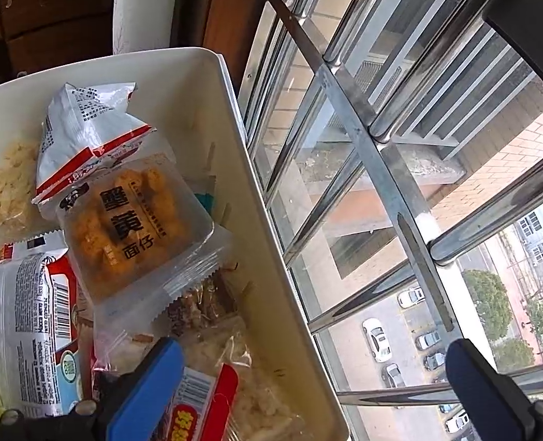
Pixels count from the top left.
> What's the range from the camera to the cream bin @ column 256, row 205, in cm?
18.1 cm
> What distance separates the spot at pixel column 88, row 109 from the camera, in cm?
18.4 cm
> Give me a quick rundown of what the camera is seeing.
A cream bin full of packaged snacks and wrappers sits on the left, next to a shiny metal railing. Past the bars there's a brick building wall and, far below, parked cars and some trees. Dark blue fingertips poke in at the bottom of the frame.
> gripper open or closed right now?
It's open, with the two fingertips well apart.
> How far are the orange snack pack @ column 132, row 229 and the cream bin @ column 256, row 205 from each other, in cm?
7.6 cm
